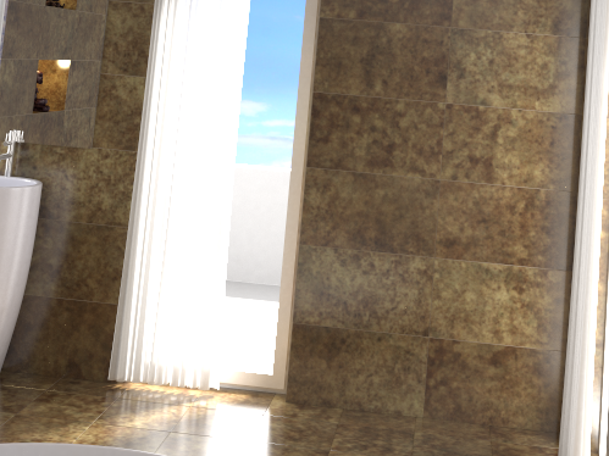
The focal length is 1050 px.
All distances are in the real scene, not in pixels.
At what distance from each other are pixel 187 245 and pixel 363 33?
4.24ft

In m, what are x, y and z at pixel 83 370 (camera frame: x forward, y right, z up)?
(5.41, -1.03, -0.63)

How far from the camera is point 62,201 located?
17.4ft

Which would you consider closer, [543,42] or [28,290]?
[543,42]

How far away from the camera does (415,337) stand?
5167 millimetres

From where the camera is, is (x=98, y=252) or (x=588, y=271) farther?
(x=98, y=252)

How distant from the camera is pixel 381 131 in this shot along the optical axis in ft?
16.6

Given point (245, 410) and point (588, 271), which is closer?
point (588, 271)

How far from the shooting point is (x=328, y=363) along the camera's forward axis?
5241mm

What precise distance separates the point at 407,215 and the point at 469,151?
42 cm

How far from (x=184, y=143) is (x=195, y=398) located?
115 cm

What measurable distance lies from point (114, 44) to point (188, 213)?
0.89 metres

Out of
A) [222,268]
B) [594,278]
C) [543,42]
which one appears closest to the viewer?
[594,278]

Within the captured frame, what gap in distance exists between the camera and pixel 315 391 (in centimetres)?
527

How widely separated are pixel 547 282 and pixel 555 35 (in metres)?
1.13

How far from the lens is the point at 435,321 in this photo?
515 cm

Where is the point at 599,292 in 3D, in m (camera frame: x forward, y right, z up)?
(4.82, 1.30, -0.28)

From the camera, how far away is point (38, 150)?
5.29m

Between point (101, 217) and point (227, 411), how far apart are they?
3.50 ft

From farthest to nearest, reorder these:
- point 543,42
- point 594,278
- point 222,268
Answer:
point 222,268 → point 543,42 → point 594,278

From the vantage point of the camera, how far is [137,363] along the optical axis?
17.4 ft

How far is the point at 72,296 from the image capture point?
5365 millimetres

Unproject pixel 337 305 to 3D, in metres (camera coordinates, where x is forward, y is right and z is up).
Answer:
(5.20, 0.16, -0.34)
